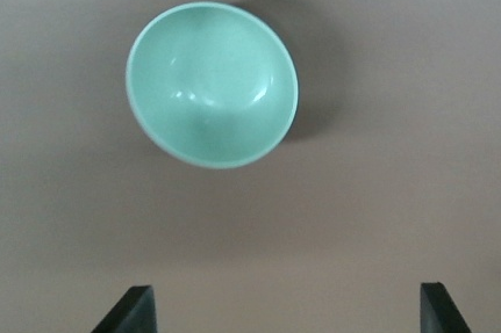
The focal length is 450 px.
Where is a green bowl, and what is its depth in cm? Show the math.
Pixel: (212, 82)
Endpoints: (127, 85), (296, 85)
Apparent size = 296 − 127 = 169 px
Real size ≈ 13.7 cm
Depth = focal length × real size / apparent size = 450 × 13.7 / 169 = 36.5 cm
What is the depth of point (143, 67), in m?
0.368
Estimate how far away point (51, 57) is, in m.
0.407
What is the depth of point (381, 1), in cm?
37.5
